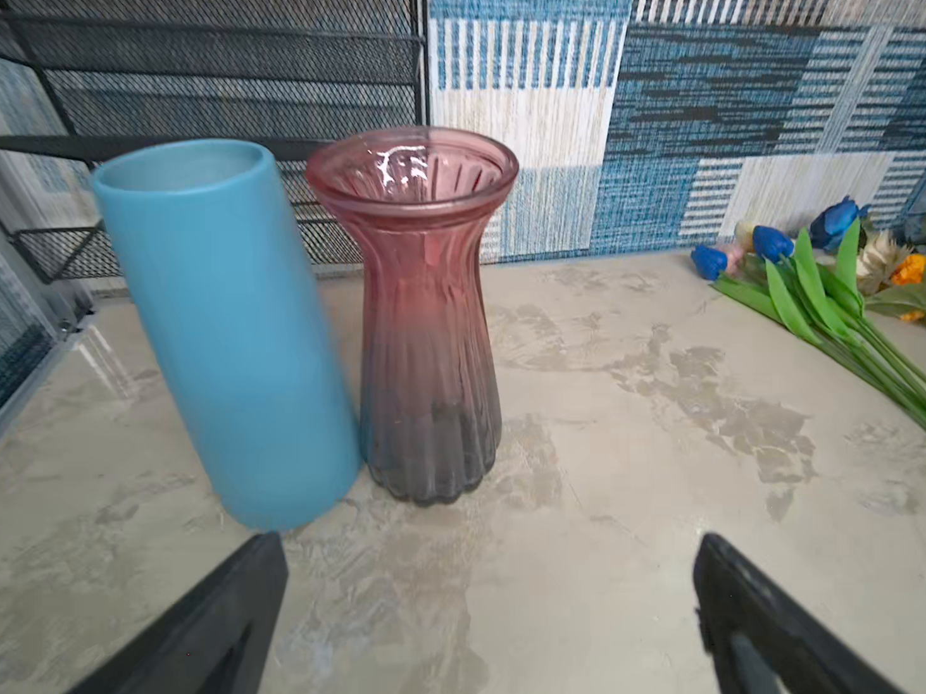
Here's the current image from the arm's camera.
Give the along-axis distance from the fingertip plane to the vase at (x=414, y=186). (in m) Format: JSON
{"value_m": 0.187}
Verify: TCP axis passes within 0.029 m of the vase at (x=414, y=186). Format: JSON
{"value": false}
